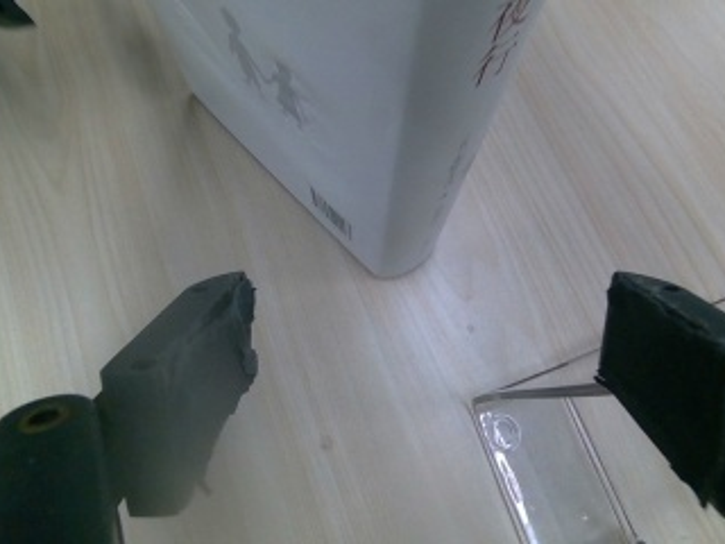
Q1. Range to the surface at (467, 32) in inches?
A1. About 3.9 inches.

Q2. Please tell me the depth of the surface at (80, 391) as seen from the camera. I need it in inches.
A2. About 8.8 inches.

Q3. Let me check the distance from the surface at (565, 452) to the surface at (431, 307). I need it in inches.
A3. About 3.5 inches.

